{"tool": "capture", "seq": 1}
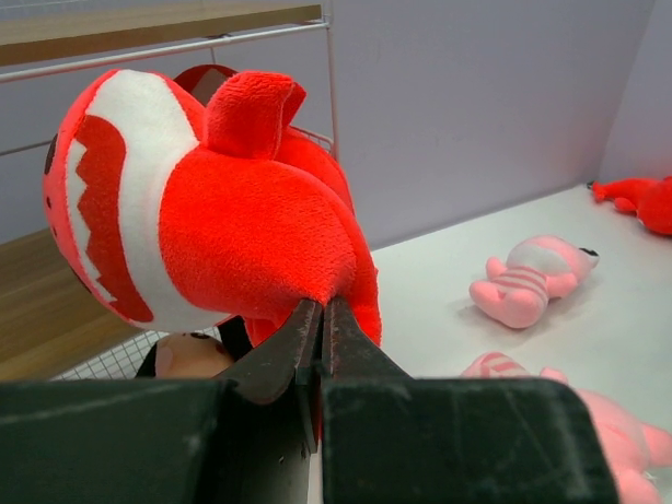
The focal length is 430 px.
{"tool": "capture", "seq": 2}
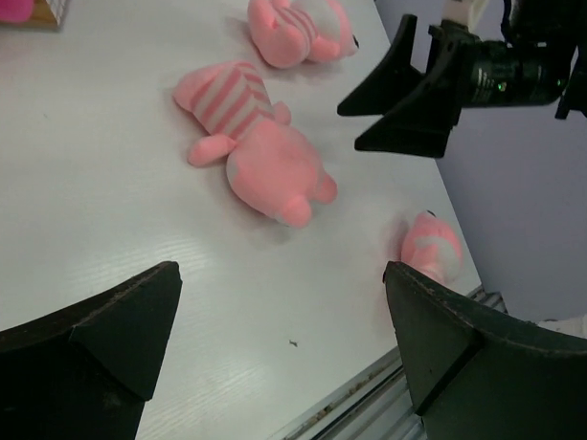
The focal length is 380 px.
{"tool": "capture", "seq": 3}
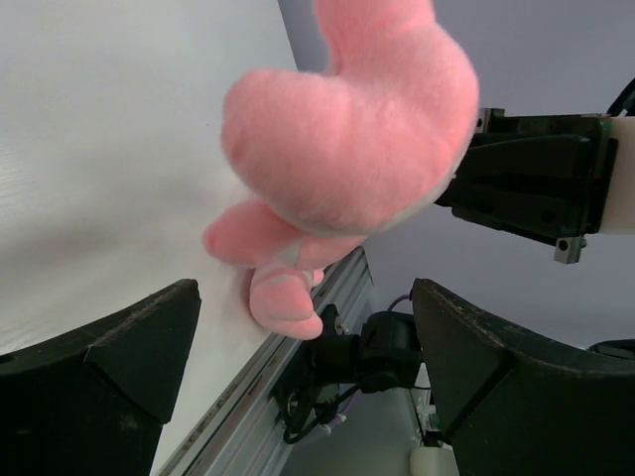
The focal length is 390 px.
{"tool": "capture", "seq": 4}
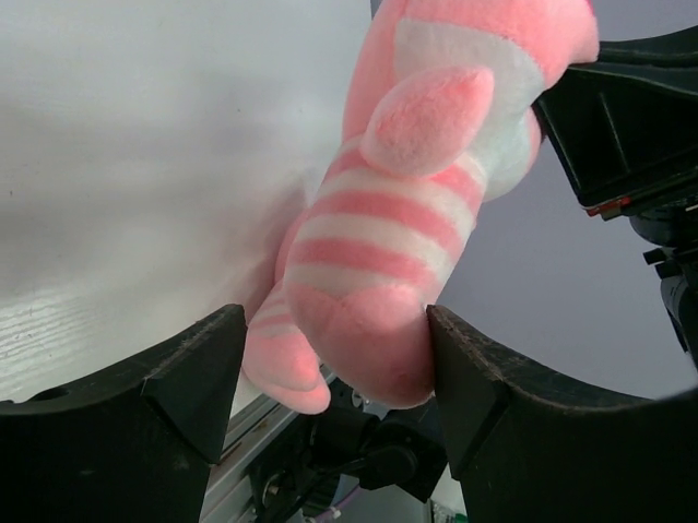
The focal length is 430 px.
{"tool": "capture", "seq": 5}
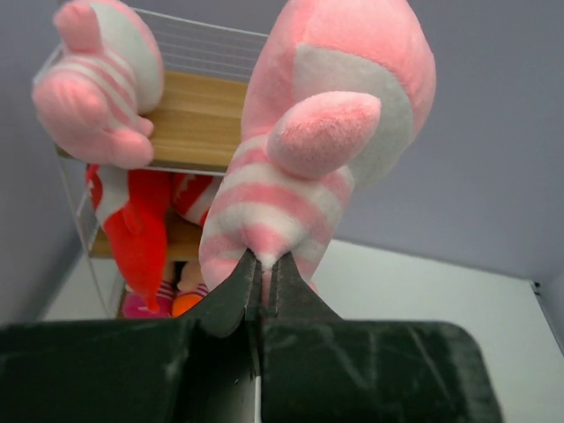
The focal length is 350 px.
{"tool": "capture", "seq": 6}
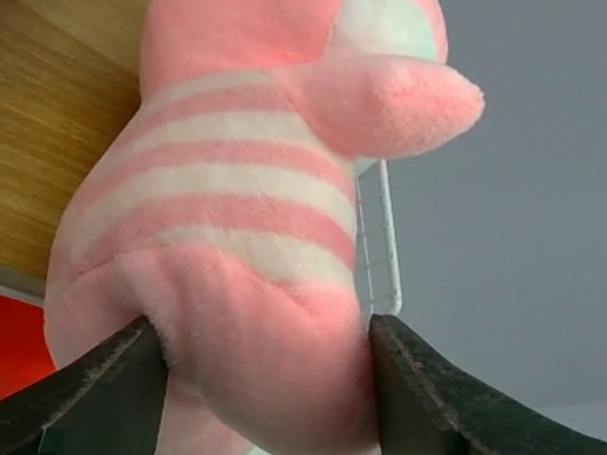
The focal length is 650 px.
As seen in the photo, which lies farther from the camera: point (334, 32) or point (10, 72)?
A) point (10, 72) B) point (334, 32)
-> A
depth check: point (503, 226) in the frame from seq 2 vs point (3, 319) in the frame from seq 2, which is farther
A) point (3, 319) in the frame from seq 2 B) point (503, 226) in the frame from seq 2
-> B
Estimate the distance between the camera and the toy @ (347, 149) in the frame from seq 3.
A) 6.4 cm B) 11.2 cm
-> B
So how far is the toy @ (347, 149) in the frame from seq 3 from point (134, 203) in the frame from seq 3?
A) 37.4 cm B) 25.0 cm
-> B
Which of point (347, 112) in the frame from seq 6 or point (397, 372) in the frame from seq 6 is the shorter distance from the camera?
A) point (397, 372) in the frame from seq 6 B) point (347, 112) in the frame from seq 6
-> A
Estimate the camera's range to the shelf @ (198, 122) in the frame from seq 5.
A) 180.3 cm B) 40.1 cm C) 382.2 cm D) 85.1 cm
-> B
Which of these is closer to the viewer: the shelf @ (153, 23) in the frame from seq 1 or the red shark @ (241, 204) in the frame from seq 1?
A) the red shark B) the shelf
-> A
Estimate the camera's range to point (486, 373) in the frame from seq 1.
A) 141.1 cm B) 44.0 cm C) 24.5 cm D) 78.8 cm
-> B
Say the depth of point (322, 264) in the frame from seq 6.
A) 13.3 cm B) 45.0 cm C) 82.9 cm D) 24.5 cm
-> A
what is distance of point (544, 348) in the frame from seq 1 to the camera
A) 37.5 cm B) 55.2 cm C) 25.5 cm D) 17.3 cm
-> B
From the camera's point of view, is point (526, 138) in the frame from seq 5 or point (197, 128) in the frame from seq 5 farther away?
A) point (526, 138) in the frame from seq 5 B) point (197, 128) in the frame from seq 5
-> A
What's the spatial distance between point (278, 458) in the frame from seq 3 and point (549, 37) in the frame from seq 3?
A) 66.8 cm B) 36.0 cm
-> A
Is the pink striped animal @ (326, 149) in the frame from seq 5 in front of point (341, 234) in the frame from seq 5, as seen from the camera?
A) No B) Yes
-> B
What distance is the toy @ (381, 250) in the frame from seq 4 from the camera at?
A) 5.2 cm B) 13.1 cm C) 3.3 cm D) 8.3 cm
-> B
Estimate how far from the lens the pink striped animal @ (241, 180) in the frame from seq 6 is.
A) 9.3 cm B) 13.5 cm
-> B
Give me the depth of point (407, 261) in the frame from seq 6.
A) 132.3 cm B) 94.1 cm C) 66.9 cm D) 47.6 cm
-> C
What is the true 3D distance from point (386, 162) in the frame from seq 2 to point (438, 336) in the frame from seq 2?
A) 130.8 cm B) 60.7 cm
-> B
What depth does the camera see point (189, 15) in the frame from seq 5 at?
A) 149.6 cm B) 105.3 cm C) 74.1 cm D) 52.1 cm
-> D
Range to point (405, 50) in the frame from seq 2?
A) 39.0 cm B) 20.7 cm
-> A
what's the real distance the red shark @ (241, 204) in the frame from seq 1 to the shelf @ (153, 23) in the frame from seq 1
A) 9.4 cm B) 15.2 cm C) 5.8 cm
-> B
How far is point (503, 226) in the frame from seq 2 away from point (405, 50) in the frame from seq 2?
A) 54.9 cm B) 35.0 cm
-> A
